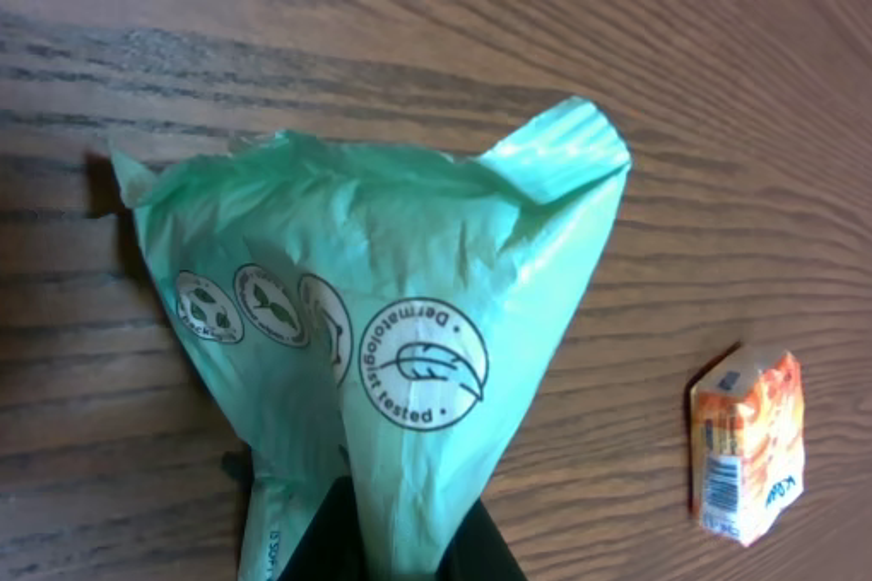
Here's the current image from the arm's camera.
From where this photo was taken, how far away is the orange packet near (x=746, y=395) (inches)?
about 8.5 inches
what length is the orange packet near (x=746, y=395)
I need it in inches.
about 3.3 inches
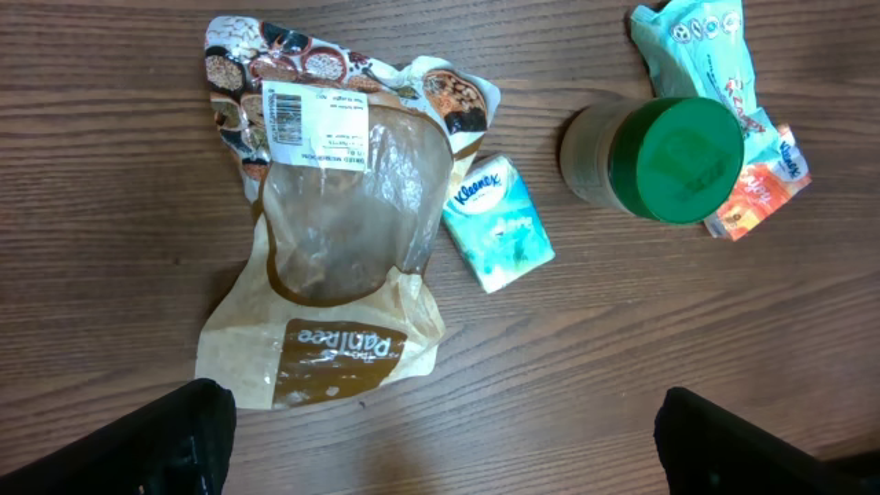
From where this photo was taken, how far away is the green-lidded jar near (x=652, y=151) (inches)?
about 8.9 inches
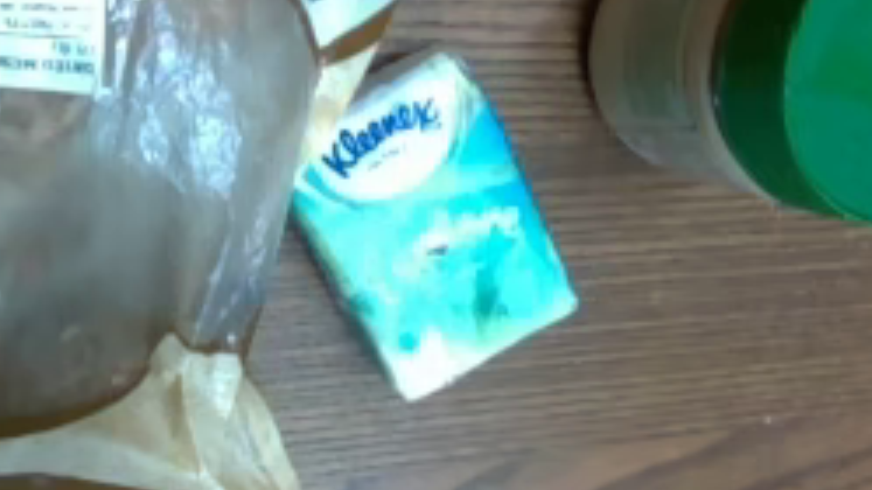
From where this photo was taken, how far away is the teal tissue pack near (x=414, y=208) (inches)?
about 10.8 inches
